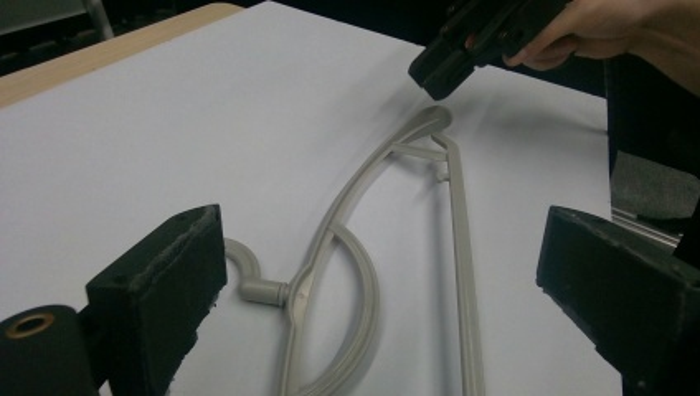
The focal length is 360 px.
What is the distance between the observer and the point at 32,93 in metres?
0.363

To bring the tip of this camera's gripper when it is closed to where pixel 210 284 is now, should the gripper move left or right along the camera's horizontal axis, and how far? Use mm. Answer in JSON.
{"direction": "left", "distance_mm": 42}

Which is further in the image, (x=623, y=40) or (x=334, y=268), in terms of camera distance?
(x=623, y=40)

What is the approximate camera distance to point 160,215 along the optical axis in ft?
0.824

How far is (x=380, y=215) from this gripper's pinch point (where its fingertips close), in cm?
15.8

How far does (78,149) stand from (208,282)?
11.18 inches

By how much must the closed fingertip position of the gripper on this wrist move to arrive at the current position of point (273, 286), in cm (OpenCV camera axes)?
(-5.5, 4.5, 9.8)

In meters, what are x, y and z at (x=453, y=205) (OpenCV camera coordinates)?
(0.080, 0.006, 0.279)

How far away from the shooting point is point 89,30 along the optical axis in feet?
5.978

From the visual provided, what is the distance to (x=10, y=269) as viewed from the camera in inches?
8.30

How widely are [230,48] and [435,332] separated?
39.4cm

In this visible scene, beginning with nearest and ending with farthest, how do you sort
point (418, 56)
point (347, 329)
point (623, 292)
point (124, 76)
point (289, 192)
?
point (623, 292) → point (347, 329) → point (289, 192) → point (418, 56) → point (124, 76)

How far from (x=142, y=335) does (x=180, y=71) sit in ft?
1.287

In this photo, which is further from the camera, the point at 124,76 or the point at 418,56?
the point at 124,76

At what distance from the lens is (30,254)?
21.9cm

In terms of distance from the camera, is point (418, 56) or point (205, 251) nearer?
point (205, 251)

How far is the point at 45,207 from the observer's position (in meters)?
0.245

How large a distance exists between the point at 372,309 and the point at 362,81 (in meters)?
0.276

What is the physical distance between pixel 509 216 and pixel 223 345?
0.222 m

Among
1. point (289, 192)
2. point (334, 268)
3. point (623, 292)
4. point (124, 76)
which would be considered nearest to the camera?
point (623, 292)

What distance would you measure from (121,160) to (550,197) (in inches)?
13.91

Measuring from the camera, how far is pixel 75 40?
1767 millimetres

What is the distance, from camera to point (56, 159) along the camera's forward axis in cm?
27.8

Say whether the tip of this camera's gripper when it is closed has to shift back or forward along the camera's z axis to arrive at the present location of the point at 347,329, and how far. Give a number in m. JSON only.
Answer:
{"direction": "forward", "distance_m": 0.094}

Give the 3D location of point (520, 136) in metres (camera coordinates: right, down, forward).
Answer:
(0.171, -0.062, 0.358)

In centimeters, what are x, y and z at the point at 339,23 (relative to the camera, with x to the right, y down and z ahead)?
(-1.6, -25.2, 51.6)

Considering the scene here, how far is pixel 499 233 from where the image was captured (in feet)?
0.876
